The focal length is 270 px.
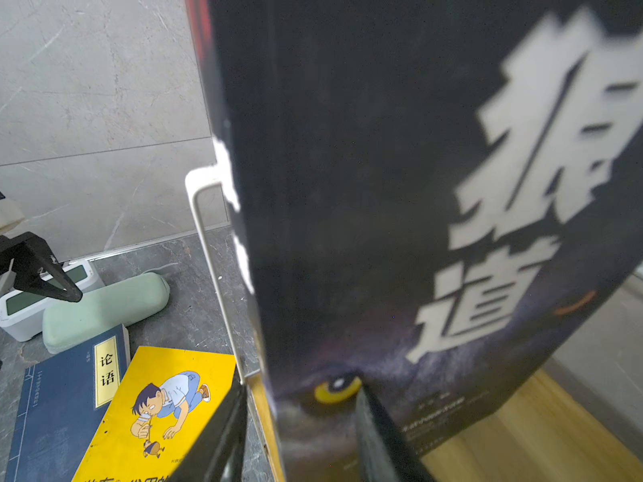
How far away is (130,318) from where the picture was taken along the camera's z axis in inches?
16.48

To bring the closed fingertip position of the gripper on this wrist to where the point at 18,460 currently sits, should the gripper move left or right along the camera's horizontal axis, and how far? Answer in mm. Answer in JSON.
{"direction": "left", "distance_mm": 342}

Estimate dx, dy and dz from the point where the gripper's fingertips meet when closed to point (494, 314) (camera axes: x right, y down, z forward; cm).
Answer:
(6.9, -2.6, 0.7)

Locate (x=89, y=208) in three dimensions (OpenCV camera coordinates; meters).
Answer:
(-0.505, -0.066, 0.549)

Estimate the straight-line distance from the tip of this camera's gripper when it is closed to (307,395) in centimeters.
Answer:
1.3

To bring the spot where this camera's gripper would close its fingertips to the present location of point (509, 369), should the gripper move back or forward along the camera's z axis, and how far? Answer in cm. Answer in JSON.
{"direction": "forward", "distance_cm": 5.2}

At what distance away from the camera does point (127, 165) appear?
21.15 inches

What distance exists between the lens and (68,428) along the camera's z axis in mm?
310

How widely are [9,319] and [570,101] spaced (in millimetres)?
630

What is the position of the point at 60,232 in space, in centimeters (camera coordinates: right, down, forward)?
(-57.3, -1.8, 54.8)

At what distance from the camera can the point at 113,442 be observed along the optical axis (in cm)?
29.4

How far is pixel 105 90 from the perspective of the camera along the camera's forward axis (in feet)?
1.50

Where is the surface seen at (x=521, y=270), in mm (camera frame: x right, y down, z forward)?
(62, 9, 90)

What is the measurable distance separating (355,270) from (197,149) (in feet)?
2.05

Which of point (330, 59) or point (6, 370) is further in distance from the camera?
point (6, 370)

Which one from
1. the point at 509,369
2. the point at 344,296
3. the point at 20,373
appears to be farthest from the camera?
the point at 20,373

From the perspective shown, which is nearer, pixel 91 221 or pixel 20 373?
pixel 20 373

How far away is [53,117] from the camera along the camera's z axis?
44.3 centimetres

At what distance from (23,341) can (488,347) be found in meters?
0.63

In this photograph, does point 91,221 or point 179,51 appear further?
point 91,221

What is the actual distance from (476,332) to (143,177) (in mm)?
664

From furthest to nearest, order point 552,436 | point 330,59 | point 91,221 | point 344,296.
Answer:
point 91,221 > point 552,436 > point 344,296 > point 330,59

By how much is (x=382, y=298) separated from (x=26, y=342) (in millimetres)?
608

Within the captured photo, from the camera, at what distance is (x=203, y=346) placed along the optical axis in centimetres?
42.0

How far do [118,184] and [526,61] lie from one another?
693 millimetres

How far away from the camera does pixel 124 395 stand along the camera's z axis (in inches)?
12.99

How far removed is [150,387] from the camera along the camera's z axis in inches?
13.53
